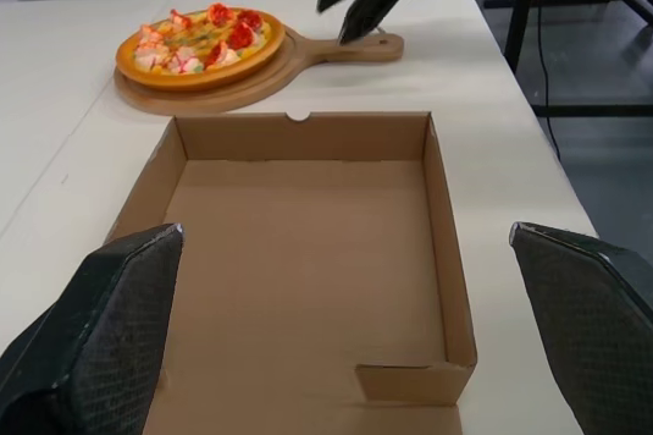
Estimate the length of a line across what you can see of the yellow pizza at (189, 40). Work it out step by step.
True size ≈ 14.3 cm
Edges: (135, 49), (271, 29)
Size in the image = √((271 - 135)² + (49 - 29)²) = 137 px
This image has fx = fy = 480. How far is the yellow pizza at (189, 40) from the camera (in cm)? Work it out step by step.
Distance from the camera = focal length · true size / size in the image = 480 · 14.3 / 137 = 50.1 cm
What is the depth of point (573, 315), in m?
0.079
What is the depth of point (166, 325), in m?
0.088
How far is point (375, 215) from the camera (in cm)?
33.7
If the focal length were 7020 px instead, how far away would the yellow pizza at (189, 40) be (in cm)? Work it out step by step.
Distance from the camera = focal length · true size / size in the image = 7020 · 14.3 / 137 = 732.7 cm
